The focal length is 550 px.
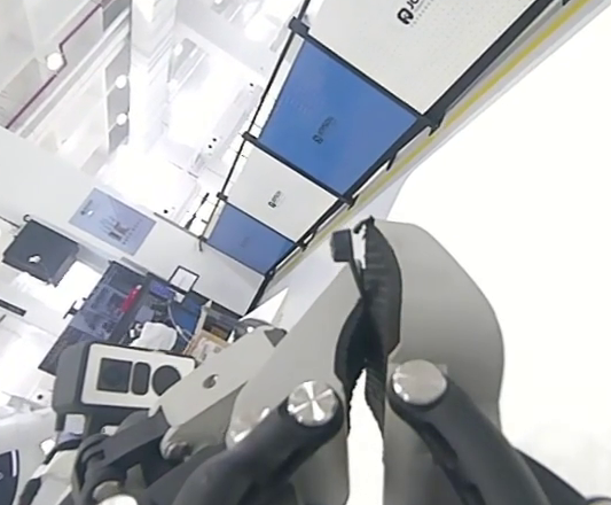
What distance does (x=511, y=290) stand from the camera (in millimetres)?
329

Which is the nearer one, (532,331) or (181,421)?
(181,421)

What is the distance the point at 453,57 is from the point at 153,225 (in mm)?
3816

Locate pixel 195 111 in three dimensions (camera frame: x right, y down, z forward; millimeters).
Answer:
(-1241, -1734, 6683)

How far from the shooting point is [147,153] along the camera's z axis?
6772 mm

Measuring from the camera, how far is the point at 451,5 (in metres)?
2.563

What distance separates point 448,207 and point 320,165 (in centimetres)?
364.9

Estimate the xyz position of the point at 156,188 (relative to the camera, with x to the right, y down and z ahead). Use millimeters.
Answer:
(-1683, -765, 6568)

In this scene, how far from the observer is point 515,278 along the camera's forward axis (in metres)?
0.335

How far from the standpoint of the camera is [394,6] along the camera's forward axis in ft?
8.902

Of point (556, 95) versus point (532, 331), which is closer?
point (532, 331)

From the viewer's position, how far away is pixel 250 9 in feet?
22.183

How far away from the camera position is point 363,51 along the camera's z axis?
119.47 inches

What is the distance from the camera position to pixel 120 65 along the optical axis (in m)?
6.948

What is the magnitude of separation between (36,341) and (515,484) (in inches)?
269.75

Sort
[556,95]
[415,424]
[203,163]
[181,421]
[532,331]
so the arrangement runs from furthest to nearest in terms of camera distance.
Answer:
[203,163], [556,95], [532,331], [181,421], [415,424]

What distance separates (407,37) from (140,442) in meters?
3.001

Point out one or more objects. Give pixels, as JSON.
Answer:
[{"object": "zip tie", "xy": [341, 245]}]
